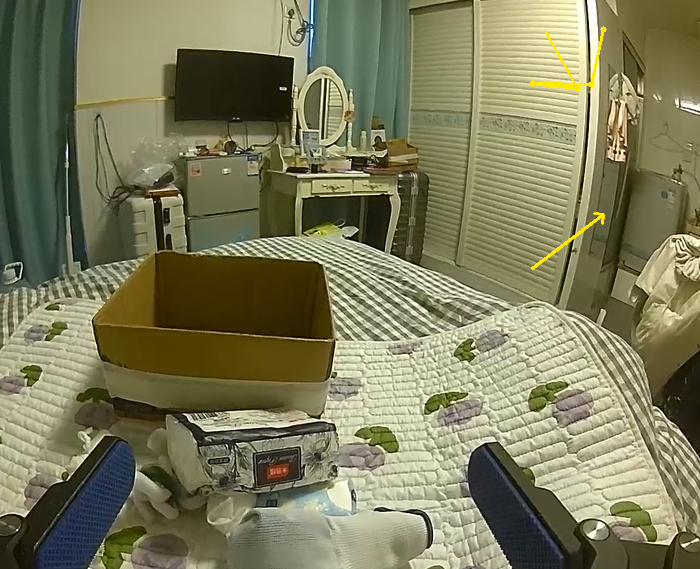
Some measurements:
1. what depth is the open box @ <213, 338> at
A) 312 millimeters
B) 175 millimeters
A
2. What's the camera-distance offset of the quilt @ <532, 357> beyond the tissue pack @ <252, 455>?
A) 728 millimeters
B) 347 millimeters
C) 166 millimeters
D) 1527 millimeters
C
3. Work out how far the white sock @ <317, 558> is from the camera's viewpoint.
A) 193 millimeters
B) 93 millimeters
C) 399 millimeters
A
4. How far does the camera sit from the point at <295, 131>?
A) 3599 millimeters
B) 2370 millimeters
B
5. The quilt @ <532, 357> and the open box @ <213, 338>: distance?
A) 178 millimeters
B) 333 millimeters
B
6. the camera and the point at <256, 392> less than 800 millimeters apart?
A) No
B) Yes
B
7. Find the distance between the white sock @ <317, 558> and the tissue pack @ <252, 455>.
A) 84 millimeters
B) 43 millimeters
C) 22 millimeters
A
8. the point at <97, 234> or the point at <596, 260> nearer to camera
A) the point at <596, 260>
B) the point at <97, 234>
B
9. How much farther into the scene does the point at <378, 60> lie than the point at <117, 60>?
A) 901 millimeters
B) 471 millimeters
A
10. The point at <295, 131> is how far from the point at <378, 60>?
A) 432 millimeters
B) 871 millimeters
B
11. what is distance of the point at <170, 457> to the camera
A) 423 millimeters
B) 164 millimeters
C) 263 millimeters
C
